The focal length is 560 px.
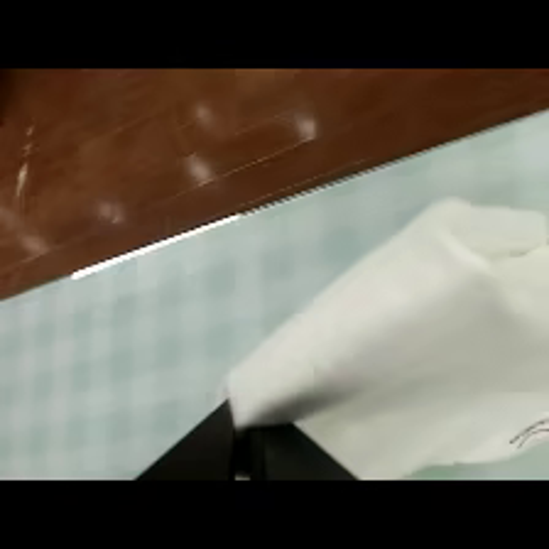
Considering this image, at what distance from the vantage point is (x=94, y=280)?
81.6cm

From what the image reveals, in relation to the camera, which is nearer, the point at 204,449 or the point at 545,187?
the point at 204,449

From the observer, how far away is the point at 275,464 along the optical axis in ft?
0.47

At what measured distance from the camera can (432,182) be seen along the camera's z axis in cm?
57.4

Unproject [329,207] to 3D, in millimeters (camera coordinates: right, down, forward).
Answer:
(103, -110, 633)

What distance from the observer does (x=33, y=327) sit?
34.05 inches

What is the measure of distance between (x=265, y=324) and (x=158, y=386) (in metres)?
0.17

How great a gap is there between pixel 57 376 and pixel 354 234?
0.47 meters

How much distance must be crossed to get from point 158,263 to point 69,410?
0.24 meters

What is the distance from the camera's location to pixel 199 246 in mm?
722

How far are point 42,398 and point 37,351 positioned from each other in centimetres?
7.4

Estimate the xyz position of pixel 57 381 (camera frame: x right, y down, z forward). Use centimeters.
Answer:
(-25.9, 10.9, 80.5)

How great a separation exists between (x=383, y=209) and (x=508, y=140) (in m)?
0.13

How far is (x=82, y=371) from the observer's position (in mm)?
783

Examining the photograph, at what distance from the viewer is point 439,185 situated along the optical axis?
570 millimetres

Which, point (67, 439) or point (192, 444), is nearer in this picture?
point (192, 444)

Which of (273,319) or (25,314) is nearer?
(273,319)

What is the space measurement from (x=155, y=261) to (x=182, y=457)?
63.2 centimetres

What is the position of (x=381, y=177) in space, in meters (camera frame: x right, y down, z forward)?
(0.155, -0.139, 0.612)

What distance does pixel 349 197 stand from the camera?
623 millimetres

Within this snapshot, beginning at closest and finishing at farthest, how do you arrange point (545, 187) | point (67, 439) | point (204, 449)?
point (204, 449)
point (545, 187)
point (67, 439)

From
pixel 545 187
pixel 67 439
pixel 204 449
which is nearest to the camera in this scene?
pixel 204 449

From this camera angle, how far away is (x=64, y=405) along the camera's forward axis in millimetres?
782
